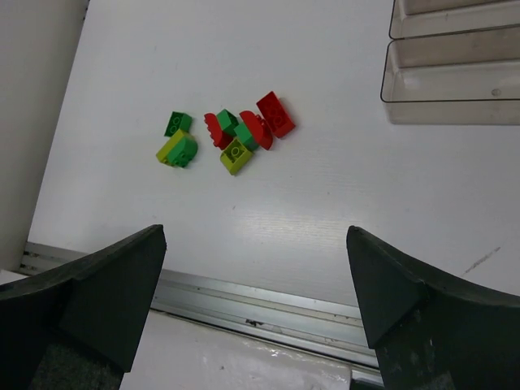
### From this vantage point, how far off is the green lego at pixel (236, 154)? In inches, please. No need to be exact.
19 in.

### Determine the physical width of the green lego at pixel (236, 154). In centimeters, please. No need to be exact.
I'd put it at 4 cm.

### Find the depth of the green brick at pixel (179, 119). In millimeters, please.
Roughly 545 mm.

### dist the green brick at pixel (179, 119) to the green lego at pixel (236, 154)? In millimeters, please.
roughly 140 mm

